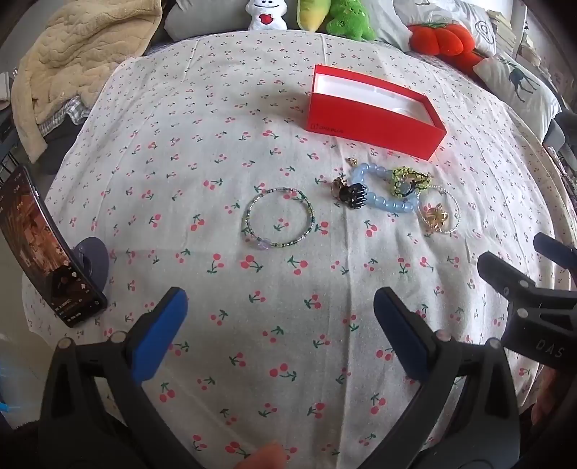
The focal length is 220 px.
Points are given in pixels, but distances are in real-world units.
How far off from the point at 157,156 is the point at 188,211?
106mm

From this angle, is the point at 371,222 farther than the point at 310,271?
Yes

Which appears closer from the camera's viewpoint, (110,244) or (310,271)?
(310,271)

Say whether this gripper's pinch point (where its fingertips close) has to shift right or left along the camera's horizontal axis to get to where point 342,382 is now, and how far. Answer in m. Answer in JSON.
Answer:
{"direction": "right", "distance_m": 0.045}

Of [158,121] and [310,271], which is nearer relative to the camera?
[310,271]

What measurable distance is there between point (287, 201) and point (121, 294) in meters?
0.18

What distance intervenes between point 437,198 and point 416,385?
19.8cm

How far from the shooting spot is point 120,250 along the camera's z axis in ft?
0.60

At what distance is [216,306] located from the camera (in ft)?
0.49

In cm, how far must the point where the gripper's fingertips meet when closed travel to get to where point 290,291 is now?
3.0

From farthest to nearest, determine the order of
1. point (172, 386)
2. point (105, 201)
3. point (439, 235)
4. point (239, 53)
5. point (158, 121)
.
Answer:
point (239, 53) > point (158, 121) > point (105, 201) > point (439, 235) > point (172, 386)

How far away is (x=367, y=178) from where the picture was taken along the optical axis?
0.721 feet

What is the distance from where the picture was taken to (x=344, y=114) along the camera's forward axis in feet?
0.72

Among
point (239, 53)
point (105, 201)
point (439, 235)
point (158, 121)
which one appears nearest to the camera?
point (439, 235)

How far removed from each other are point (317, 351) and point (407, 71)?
55.7cm

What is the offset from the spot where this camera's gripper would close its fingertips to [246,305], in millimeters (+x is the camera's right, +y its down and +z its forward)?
(-23, 21, 21)

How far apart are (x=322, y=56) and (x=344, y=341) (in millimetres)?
488

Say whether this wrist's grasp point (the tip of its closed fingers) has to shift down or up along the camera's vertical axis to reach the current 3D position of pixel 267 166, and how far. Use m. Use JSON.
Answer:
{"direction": "up", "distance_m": 0.096}

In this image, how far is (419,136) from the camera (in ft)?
0.71

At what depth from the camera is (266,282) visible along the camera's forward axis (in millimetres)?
160

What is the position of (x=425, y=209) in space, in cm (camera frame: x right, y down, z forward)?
(15.9, -2.0, 20.4)

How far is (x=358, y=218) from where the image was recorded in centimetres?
19.2

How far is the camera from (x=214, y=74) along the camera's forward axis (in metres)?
0.33

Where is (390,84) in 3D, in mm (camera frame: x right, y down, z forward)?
(158, -204, 240)

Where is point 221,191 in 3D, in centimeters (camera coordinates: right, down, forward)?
(-5.5, -3.4, 20.4)

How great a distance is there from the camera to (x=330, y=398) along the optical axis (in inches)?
4.65

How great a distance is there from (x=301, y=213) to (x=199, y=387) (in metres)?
0.17
